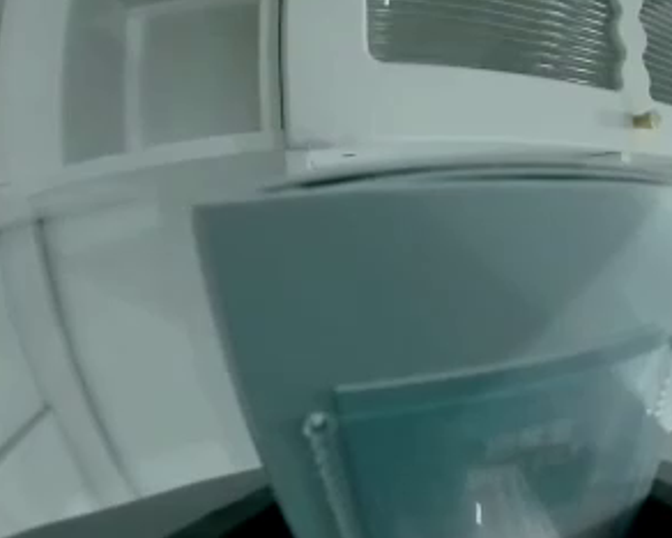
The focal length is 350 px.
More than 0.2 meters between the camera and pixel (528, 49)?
yep
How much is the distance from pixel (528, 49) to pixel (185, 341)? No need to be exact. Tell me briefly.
Approximately 0.58 meters.
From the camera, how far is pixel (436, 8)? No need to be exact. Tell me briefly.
Close to 0.24 meters.
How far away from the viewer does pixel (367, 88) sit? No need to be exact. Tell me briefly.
Roughly 0.25 meters.
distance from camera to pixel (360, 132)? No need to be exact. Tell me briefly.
I'd estimate 0.25 meters.
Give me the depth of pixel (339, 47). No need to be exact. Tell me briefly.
Pixel (339, 47) sits about 0.24 meters away.
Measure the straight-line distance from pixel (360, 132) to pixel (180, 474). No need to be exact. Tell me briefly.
They're about 0.66 meters apart.
